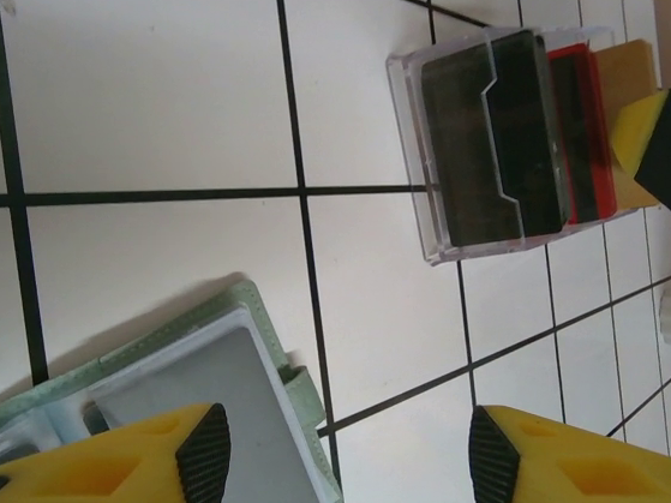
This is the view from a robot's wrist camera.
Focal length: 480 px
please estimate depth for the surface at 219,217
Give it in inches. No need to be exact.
Around 7in.
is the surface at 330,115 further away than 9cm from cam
Yep
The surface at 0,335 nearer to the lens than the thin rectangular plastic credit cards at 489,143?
Yep
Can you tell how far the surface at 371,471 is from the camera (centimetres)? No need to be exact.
21cm from the camera.
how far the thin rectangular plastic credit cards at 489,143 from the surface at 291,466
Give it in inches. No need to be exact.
It's about 6in.
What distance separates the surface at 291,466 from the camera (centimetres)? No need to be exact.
That's 17cm.
